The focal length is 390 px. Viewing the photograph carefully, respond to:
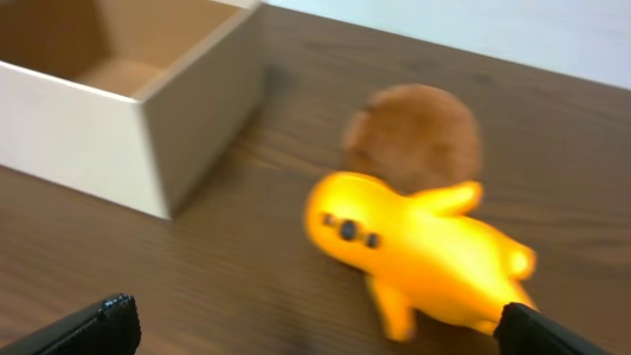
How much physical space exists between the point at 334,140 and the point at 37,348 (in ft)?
1.049

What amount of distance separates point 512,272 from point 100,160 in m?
0.264

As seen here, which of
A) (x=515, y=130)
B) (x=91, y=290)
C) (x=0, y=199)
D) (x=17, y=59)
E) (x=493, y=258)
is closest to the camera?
(x=493, y=258)

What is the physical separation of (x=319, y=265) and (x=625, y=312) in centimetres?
22.1

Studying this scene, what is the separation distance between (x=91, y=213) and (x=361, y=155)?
20.4 cm

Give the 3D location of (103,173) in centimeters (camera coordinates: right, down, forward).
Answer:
(-14.4, -0.3, 26.0)

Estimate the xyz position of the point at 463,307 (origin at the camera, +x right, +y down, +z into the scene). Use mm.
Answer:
(82, 72, 211)

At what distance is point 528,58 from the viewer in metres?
0.546

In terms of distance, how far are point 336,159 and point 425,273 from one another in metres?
0.160

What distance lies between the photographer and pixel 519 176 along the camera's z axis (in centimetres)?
36.5

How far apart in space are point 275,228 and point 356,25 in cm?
40.4

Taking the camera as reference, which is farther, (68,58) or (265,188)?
(68,58)

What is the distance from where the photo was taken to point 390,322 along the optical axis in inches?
8.96

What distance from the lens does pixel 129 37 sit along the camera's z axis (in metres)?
0.396

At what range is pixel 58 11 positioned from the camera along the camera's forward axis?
33.1 centimetres

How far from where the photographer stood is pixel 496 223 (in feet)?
1.043

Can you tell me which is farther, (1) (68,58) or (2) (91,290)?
(1) (68,58)

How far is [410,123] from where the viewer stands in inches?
11.02

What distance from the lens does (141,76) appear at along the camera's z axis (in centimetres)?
40.3

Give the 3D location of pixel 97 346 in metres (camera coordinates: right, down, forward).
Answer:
(-0.045, 0.035, 0.078)

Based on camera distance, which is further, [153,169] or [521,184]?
[521,184]

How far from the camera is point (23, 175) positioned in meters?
0.292

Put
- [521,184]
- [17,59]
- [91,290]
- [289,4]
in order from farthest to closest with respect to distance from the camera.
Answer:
[289,4] > [521,184] > [17,59] > [91,290]
